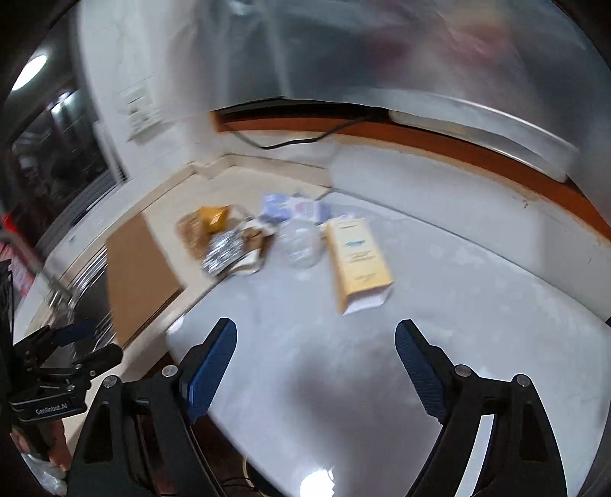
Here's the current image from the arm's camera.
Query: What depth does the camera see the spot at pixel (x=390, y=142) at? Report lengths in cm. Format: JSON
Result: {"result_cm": 30.0}
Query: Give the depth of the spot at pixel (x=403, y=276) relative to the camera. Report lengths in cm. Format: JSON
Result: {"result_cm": 29.1}
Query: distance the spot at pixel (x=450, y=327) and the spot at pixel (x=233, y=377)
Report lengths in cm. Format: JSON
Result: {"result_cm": 25.9}
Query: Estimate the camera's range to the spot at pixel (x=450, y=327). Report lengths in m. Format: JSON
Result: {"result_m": 0.231}
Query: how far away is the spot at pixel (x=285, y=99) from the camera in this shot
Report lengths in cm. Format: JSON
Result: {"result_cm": 35.5}
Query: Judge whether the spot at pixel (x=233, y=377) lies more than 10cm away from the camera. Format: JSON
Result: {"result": true}
